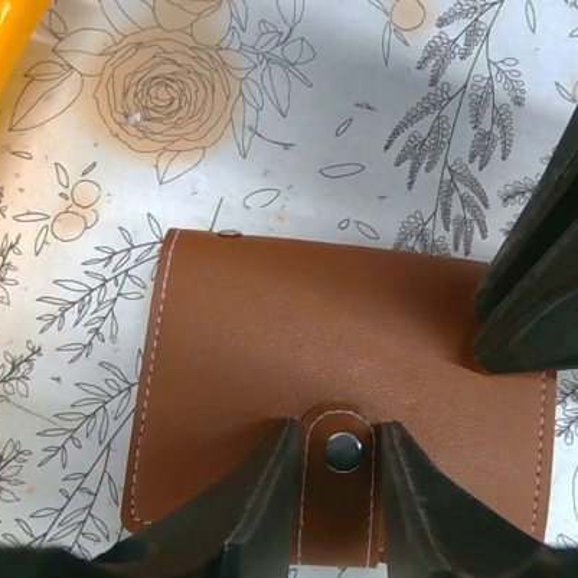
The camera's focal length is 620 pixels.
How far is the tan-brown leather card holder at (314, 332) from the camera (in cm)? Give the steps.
Actual size ≈ 10.4 cm
Edges: (140, 385), (550, 428)
Apparent size = √((550 - 140)² + (428 - 385)²) = 412 px
Distance from the camera = focal length × actual size / apparent size = 620 × 10.4 / 412 = 15.7 cm
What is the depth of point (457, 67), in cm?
18.7
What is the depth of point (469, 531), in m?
0.08
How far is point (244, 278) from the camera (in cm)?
15.7
